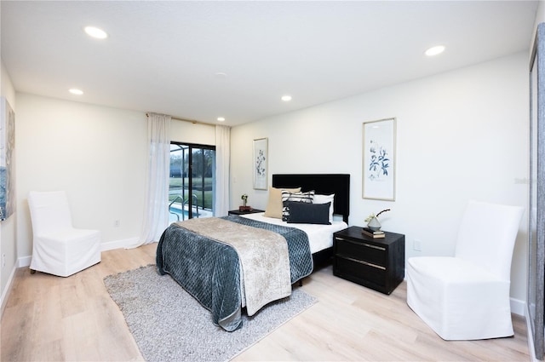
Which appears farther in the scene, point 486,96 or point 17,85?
point 17,85

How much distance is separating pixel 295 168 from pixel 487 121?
2.59m

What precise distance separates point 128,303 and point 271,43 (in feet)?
9.15

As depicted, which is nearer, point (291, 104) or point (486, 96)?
point (486, 96)

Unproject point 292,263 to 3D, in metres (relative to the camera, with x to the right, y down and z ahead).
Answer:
(0.21, 0.87, 2.56)

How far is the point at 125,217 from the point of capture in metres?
4.29

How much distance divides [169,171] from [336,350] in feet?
13.4

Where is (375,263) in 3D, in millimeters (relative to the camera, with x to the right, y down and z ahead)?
(1121, 902, 2654)

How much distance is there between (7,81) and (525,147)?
17.5 feet

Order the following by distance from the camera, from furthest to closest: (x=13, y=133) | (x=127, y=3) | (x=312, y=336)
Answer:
(x=13, y=133), (x=312, y=336), (x=127, y=3)

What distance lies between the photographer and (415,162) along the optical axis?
2885 millimetres

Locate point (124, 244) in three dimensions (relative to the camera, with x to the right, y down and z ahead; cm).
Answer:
(-259, 110, 425)

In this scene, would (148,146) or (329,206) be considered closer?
(329,206)

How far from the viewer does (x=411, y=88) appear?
2914 mm

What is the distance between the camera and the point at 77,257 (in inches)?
123

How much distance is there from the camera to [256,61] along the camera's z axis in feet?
8.05

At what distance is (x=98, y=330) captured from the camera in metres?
1.98

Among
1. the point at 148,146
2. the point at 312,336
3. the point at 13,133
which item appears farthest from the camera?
the point at 148,146

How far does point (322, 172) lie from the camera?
12.7 ft

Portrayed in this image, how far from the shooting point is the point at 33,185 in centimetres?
345

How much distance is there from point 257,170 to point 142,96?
2.41 m

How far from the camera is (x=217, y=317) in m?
2.02

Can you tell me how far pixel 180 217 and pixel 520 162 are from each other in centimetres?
527
